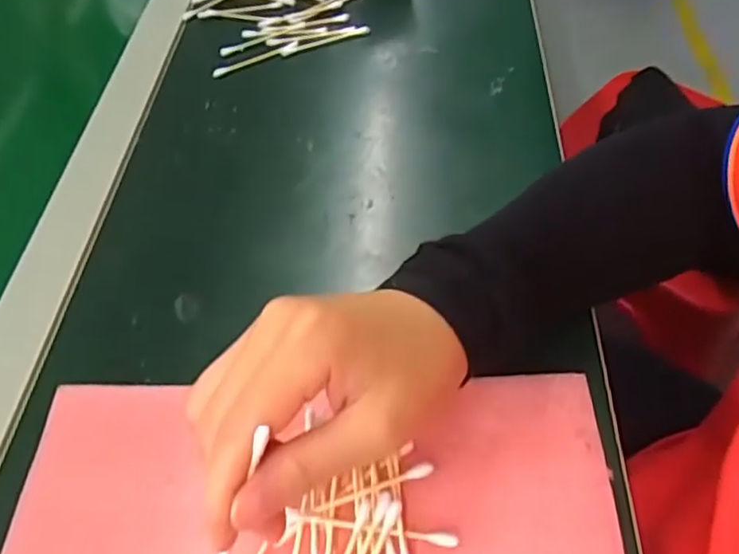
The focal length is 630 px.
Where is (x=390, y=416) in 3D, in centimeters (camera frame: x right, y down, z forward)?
(0.8, 4.7, 23.0)

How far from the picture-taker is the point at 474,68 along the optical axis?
462mm

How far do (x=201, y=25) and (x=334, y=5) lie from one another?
0.380 feet

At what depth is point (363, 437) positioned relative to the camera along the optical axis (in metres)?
0.23

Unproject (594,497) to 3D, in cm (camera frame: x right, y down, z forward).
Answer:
(9.5, 9.0, 28.1)

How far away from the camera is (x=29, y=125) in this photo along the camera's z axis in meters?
1.19

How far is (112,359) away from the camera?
1.156 ft

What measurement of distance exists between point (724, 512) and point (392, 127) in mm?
293

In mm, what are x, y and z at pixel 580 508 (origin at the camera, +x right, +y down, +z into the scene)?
(89, 94, 279)

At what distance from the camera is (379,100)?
449 mm

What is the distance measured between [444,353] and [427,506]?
0.07 metres

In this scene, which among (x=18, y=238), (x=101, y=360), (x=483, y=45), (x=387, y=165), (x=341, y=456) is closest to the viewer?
(x=341, y=456)

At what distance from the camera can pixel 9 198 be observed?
123.3cm

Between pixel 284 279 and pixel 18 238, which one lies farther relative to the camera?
pixel 18 238

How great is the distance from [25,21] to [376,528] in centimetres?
110.9

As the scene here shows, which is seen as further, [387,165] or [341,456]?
[387,165]

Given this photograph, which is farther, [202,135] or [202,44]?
[202,44]

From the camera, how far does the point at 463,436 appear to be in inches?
11.74

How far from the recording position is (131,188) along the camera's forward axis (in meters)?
0.42

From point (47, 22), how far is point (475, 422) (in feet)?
3.65

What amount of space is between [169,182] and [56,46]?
90.2cm

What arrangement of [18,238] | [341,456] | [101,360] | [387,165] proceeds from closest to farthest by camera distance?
[341,456], [101,360], [387,165], [18,238]

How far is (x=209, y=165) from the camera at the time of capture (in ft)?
1.41
